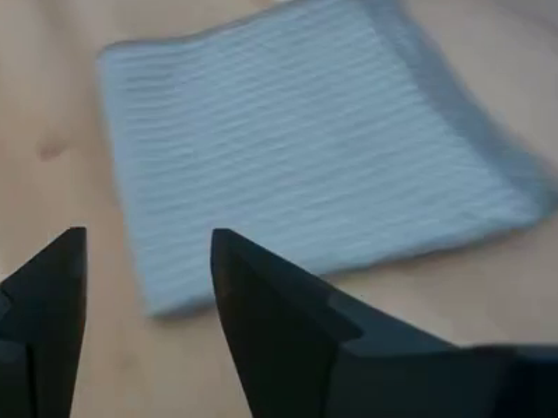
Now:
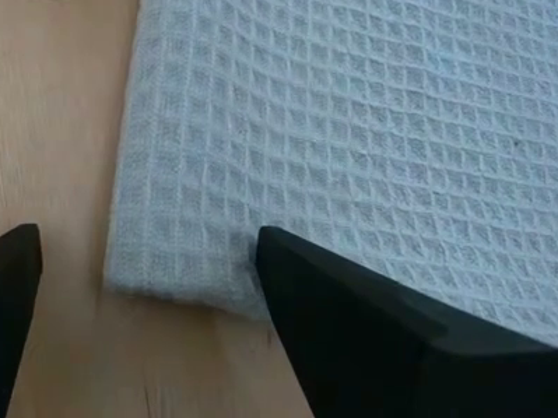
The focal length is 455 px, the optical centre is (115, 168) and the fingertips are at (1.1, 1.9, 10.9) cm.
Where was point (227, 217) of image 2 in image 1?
[192, 239]
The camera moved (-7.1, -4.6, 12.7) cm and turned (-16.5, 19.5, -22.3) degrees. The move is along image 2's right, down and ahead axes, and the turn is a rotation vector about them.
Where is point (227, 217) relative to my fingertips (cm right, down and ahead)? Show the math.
In image 1: (192, 239)
Lens distortion: small
Without the rotation = (192, 239) rotated by (16.5, -19.5, 22.3) degrees = (31, 103)
Disparity in x = 31 - 227 = -196 px
Pixels from centre = 31 - 115 = -84 px
Depth = (focal length × move right - pixels from centre × move ahead) / disparity = (455 × (-7.1) - (-84) × 12.7) / (-196) = (-3230.5 - (-1066.8)) / (-196) = -2163.7 / (-196) = 11.0 cm
Right of the camera = (x - centre x) × depth / focal length = (227 - 115) × 11.0 / 455 = 2.7 cm
Down from the camera = (y - centre y) × depth / focal length = (217 - 168) × 11.0 / 455 = 1.2 cm
From the fingertips = (right, down, depth) - fingertips = (2.7, 1.2, 11.0) - (1.1, 1.9, 10.9) = (1.6, -0.7, 0.1) cm
Between the fingers? yes
